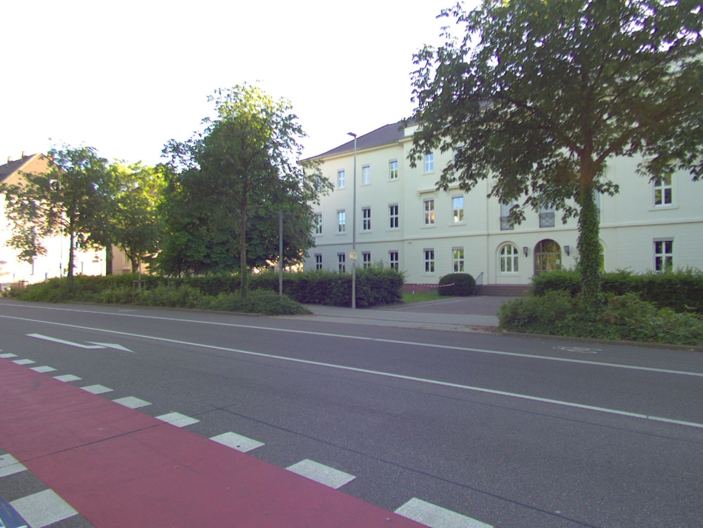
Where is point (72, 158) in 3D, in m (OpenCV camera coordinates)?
(-18.25, -6.72, 29.28)

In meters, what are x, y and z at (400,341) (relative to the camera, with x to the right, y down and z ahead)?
(1.15, 1.75, 10.62)

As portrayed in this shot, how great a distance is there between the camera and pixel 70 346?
9.37 metres

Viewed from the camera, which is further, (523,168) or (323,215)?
(323,215)

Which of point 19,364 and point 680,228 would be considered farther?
point 680,228

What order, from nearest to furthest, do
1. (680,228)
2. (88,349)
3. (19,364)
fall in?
(19,364), (88,349), (680,228)

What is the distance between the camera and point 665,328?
1055 cm

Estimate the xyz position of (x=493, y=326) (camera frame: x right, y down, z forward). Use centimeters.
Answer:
(462, 199, 1496)

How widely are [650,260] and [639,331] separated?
20.8 meters

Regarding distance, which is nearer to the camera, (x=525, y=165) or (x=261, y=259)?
(x=525, y=165)

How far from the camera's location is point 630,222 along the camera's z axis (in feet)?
93.9

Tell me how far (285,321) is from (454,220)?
23.6 meters

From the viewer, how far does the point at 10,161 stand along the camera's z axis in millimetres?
60945

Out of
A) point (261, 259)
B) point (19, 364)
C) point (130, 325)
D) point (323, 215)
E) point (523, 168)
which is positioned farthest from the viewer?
point (323, 215)

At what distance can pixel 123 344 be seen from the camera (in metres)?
9.80

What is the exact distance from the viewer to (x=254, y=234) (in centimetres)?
3335

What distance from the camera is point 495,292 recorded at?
3119cm

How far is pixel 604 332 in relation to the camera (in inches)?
437

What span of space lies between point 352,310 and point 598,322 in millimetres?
12652

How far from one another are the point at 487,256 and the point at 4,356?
102 feet

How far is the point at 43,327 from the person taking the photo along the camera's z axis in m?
13.4

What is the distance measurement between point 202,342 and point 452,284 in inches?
899

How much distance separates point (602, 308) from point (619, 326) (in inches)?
28.0
